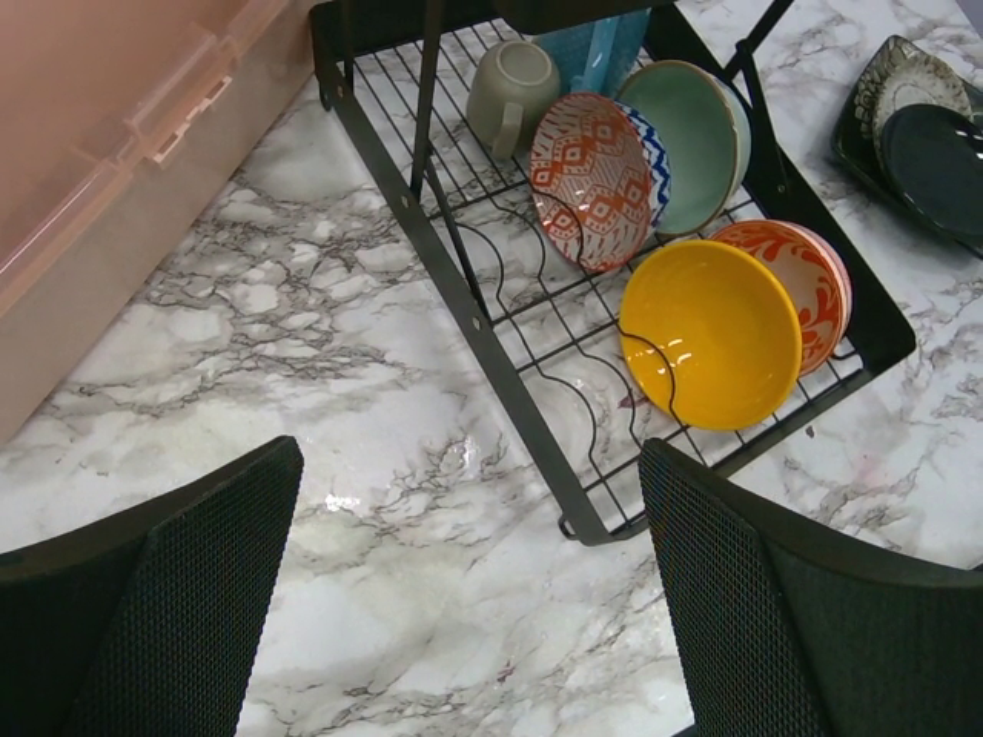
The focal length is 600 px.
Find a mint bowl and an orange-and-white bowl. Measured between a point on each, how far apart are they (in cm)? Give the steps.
Mint bowl: pixel (691, 135), depth ≈ 41.2 cm
Orange-and-white bowl: pixel (799, 277), depth ≈ 37.5 cm
Offset in the image plane ≈ 11.7 cm
Depth offset = 41.2 − 37.5 = 3.7 cm
Total distance = √(offset in the image plane² + depth offset²) = √(11.7² + 3.7²) = 12.3 cm
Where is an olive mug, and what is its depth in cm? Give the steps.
Location: (512, 95)
Opposite edges: (482, 143), (537, 46)
Span in the image = √((537 − 482)² + (143 − 46)²) = 112 px
Real span ≈ 7.6 cm
Distance from the camera = focal length × real span ÷ span in the image = 600 × 7.6 ÷ 112 = 40.7 cm
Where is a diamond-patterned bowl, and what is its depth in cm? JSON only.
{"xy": [592, 181], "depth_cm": 44.1}
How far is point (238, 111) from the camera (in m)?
0.383
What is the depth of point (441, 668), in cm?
36.0
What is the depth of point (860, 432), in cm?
47.2
